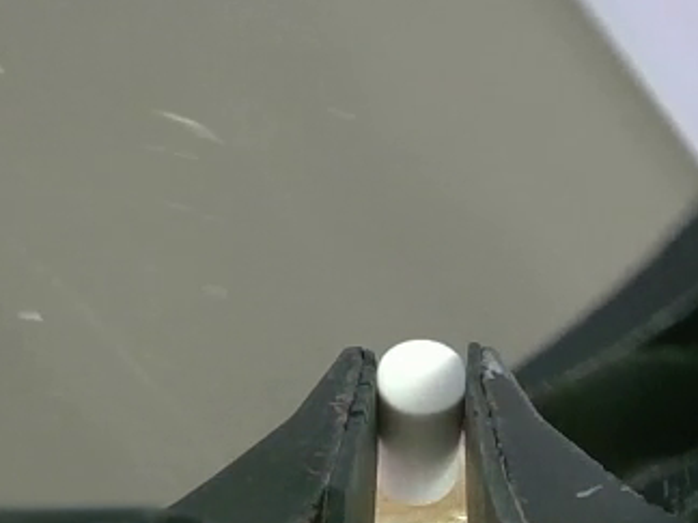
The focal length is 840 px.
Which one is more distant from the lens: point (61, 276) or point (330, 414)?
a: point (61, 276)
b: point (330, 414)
a
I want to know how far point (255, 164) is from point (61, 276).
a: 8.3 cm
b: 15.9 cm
b
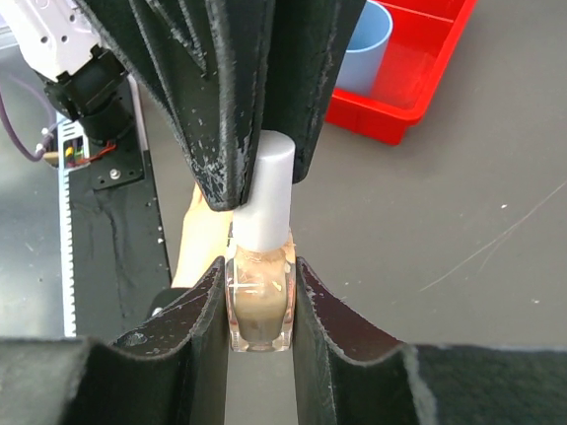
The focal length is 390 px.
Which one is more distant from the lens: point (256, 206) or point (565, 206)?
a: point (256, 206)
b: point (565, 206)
b
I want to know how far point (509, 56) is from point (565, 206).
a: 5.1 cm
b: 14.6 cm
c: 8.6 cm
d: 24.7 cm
d
